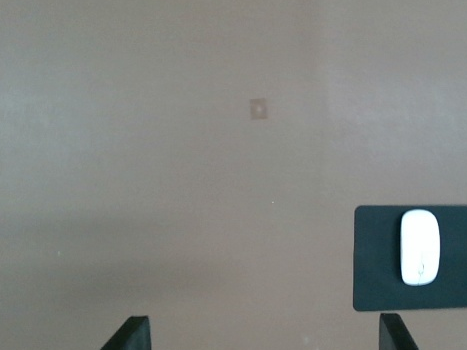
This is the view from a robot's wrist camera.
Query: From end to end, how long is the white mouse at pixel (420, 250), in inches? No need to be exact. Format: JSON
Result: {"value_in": 4}
